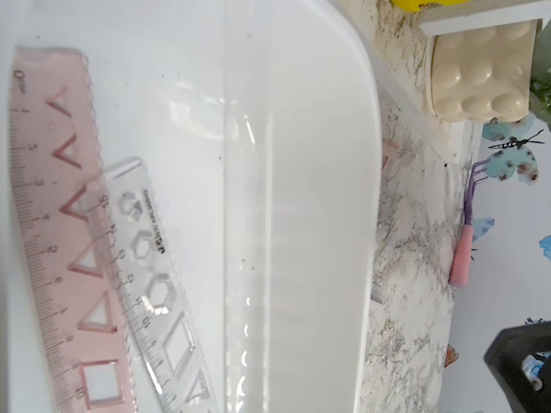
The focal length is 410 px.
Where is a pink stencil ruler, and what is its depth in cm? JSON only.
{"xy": [55, 163], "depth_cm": 12.8}
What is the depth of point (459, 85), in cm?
39.2
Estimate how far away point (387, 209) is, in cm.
38.0
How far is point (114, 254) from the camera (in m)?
0.15
